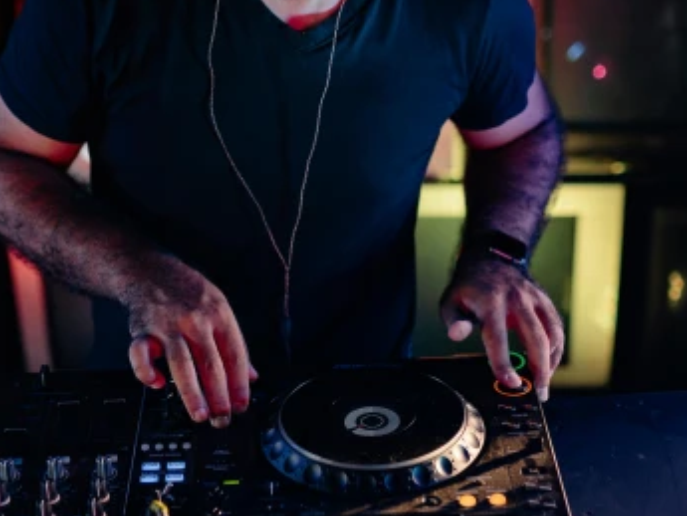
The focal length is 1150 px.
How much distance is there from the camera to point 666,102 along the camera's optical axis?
299 cm

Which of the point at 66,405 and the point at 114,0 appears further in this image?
the point at 114,0

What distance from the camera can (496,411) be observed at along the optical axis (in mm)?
1417

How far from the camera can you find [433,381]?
1448mm

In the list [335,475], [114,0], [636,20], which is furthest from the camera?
[636,20]

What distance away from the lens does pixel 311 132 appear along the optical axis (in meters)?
1.92

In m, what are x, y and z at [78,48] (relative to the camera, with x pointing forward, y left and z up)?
(1.85, 0.42, 0.33)

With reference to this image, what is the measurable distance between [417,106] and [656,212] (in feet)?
4.39

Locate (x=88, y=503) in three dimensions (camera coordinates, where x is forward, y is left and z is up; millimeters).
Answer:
(1244, 278, -267)

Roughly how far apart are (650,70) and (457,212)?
610 millimetres

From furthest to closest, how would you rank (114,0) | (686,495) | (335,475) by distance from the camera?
1. (114,0)
2. (686,495)
3. (335,475)

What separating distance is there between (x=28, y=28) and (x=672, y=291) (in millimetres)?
1992

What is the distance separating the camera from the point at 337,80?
1.91m

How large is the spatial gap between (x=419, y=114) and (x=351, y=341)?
43cm

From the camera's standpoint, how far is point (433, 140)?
206cm

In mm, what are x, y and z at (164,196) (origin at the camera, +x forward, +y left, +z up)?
(1930, 300, 103)

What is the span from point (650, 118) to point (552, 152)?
996 millimetres

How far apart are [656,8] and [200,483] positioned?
6.83ft

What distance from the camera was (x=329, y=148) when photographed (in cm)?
194

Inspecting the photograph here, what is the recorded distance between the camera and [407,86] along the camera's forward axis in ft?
6.39

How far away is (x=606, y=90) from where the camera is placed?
9.80 feet

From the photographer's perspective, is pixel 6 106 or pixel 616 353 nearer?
pixel 6 106
